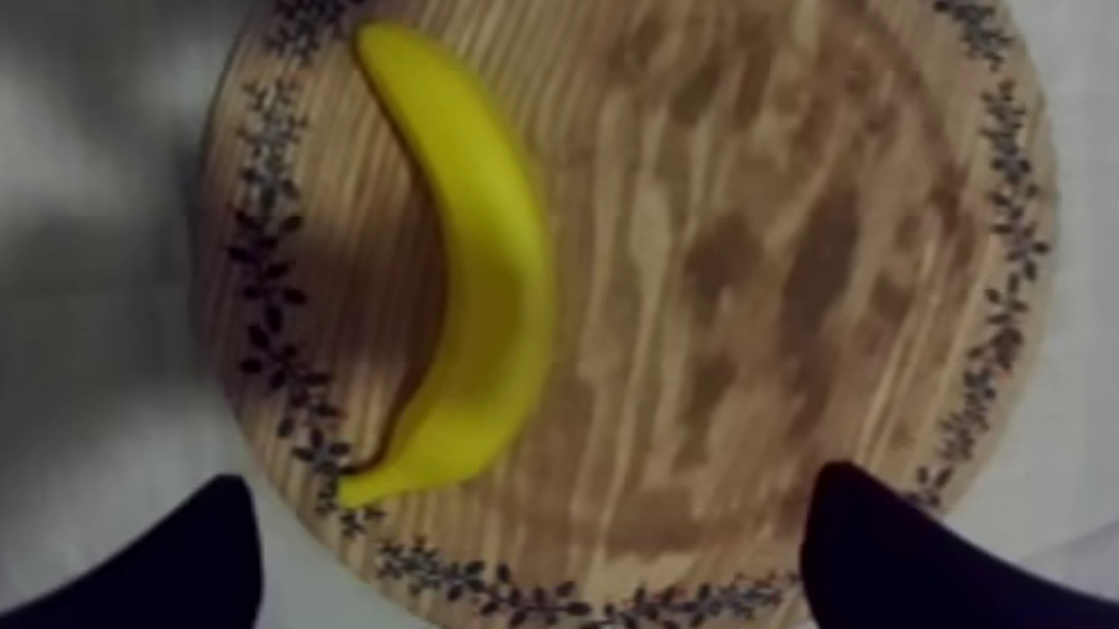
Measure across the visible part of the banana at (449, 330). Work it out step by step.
Physical size ≈ 15.2 cm
Endpoints: (444, 483), (460, 61)
Size in pixels = sqrt((460 - 444)^2 + (483 - 61)^2) = 422 px
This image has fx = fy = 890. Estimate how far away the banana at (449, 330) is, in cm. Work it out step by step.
Distance from the camera = focal length * physical size / size in pixels = 890 * 15.2 / 422 = 32.1 cm
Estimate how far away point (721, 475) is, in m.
0.342
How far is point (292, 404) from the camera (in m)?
0.314
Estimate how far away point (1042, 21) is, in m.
0.366
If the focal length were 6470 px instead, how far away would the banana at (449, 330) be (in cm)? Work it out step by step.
Distance from the camera = focal length * physical size / size in pixels = 6470 * 15.2 / 422 = 233.0 cm
